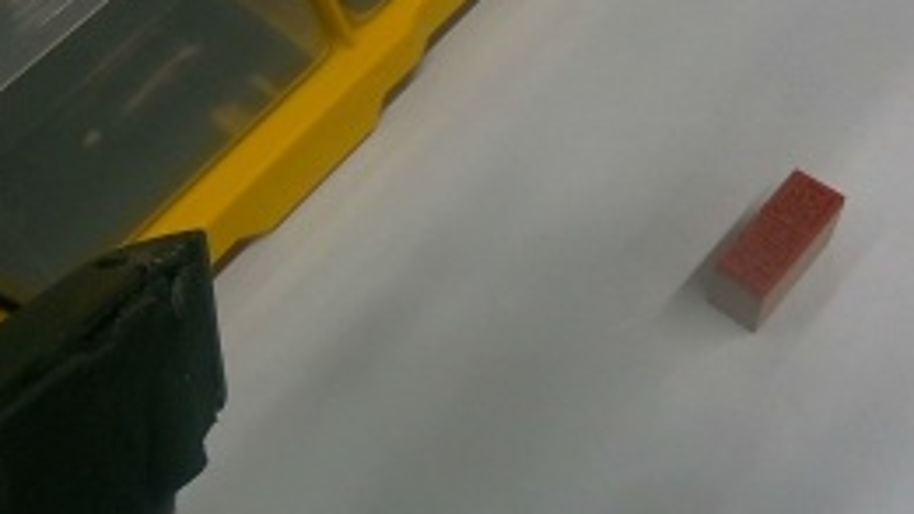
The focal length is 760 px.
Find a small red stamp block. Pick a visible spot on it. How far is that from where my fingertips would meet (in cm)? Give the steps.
Where the fingertips would meet: at (590, 278), depth ≈ 11.2 cm
Small red stamp block: at (761, 263), depth ≈ 18.2 cm
Forward = object depth - fingertip depth = 18.2 - 11.2 = 7.0 cm
Right of the fingertips ≈ 4.8 cm
Down from the fingertips ≈ 0.1 cm
Straight-line distance = sqrt(forward^2 + right^2 + down^2) = sqrt(7.0^2 + 4.8^2 + 0.1^2) = 8.5 cm
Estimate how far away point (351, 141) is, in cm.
24.2
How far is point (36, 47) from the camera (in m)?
0.154
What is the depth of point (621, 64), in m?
0.246
